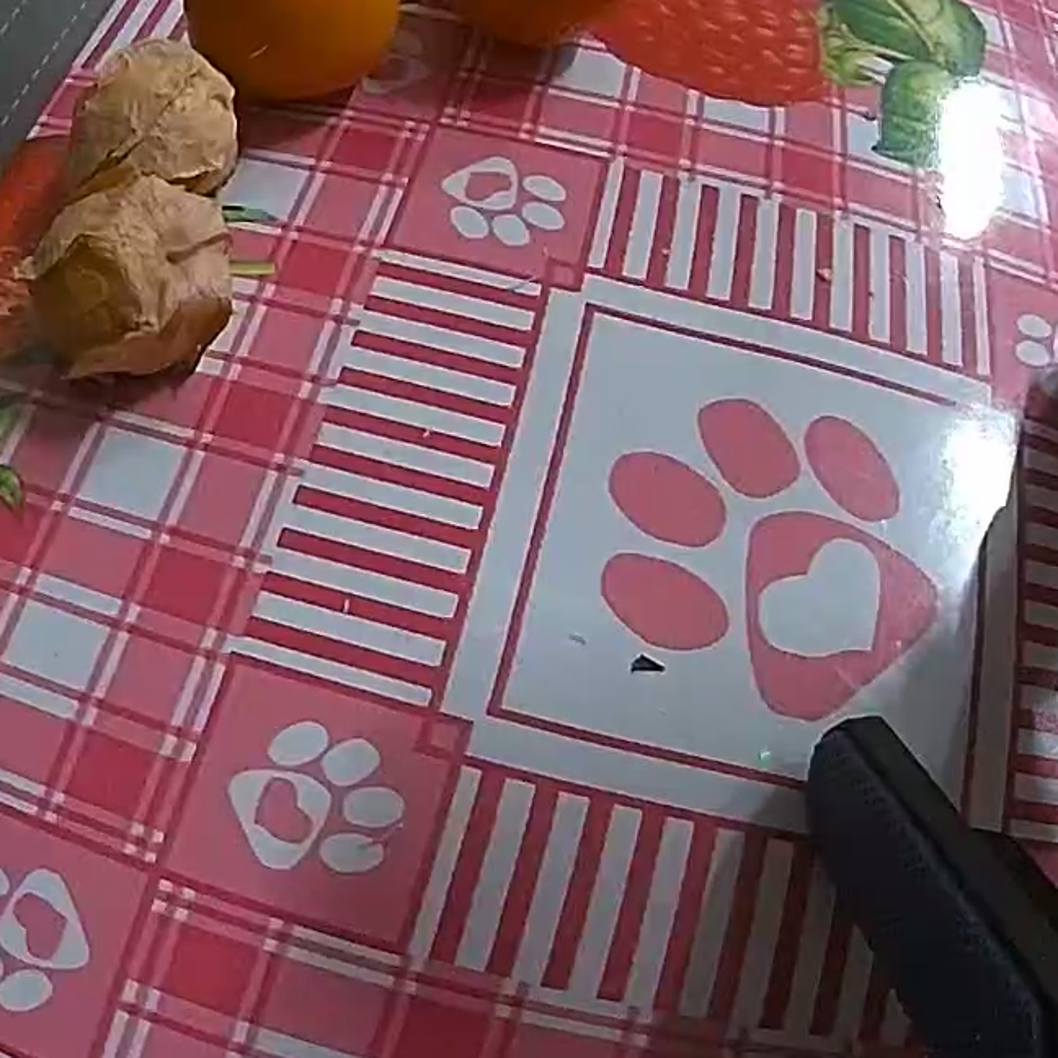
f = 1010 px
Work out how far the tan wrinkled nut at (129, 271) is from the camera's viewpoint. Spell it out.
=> Twelve centimetres
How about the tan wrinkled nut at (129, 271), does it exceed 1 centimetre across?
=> Yes
